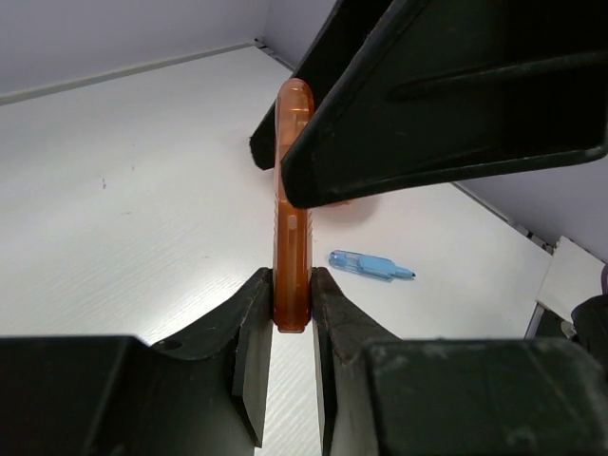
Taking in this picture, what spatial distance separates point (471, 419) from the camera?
30 mm

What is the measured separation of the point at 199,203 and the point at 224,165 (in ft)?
0.268

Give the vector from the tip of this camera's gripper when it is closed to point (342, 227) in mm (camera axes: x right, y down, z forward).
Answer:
(55, -24, 358)

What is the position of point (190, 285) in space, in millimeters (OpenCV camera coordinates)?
(-122, 55, 390)

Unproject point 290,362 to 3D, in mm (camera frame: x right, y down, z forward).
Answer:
(-2, 15, 42)

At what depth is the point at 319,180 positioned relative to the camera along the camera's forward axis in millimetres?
93

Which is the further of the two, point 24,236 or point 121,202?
point 121,202

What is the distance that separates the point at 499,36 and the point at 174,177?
1.467ft

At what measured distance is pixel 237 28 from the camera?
747mm

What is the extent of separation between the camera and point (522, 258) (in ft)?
1.886

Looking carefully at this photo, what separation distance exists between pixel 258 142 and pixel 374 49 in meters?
0.071

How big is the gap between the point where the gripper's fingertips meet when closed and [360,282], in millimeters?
319

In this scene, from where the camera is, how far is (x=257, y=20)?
77.4 cm

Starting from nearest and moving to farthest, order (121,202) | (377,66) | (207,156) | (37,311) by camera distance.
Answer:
(377,66)
(37,311)
(121,202)
(207,156)

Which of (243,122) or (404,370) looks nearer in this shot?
(404,370)

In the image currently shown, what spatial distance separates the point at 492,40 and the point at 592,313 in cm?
39.8

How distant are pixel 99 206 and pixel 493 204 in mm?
629

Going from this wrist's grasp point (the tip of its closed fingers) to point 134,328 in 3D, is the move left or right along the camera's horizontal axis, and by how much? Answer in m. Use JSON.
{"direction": "left", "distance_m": 0.156}

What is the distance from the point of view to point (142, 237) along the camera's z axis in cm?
40.9

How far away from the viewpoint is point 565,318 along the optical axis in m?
0.512

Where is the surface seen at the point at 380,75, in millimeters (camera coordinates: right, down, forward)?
(17, -36, 86)

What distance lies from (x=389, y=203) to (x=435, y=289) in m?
0.150

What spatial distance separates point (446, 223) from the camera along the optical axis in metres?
0.577

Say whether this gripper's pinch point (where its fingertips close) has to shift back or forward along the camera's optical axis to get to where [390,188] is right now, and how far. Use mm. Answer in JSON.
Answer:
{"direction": "back", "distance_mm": 52}

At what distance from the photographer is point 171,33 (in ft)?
2.081

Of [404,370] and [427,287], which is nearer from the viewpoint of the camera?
[404,370]

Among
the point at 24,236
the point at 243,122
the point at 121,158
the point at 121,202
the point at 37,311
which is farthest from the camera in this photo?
the point at 243,122
